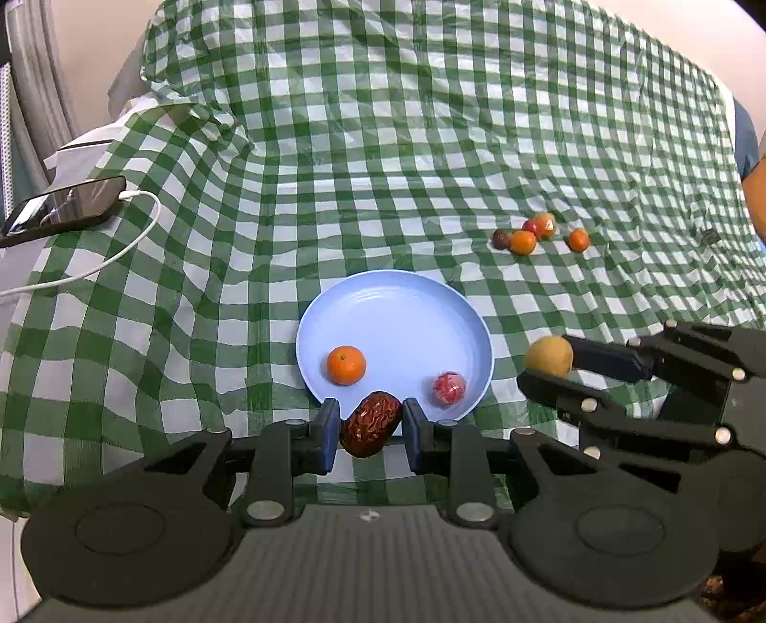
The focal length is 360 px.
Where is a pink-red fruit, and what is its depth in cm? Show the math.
Position in the image: (449, 387)
Endpoints: (449, 371), (449, 406)
Span in the image = 406 − 371 = 35 px
Physical span ≈ 3.3 cm
Distance = focal length × physical span / span in the image = 360 × 3.3 / 35 = 33.9 cm
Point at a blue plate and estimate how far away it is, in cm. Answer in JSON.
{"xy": [398, 312], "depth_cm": 40.0}
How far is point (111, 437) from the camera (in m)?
0.175
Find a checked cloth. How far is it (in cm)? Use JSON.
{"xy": [431, 144], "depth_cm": 61.2}
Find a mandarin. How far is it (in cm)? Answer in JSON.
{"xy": [346, 365], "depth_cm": 32.8}
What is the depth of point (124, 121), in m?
0.349
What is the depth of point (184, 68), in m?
0.465
